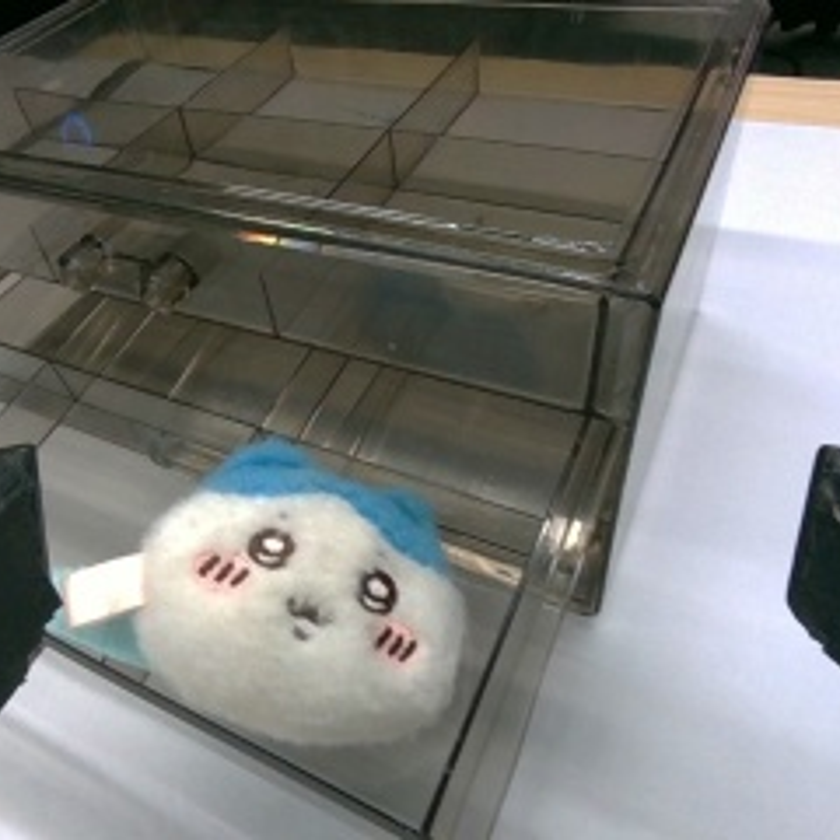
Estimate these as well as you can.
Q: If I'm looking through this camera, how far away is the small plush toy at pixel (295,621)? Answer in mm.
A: Its depth is about 132 mm.
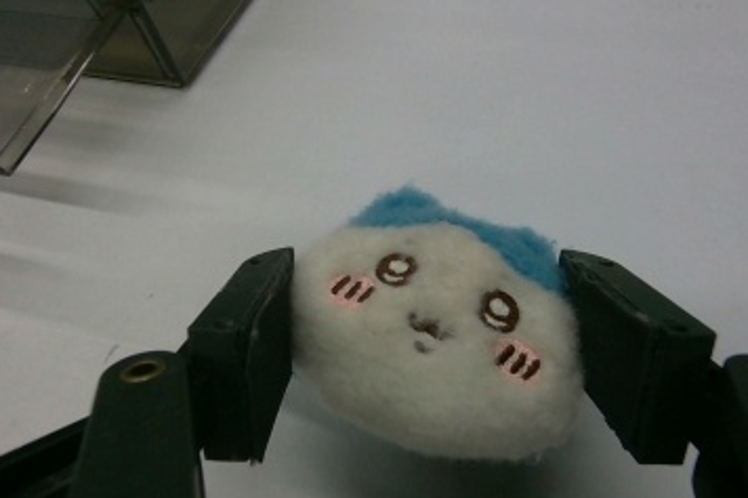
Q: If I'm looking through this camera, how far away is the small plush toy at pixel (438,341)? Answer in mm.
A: Its depth is about 74 mm.
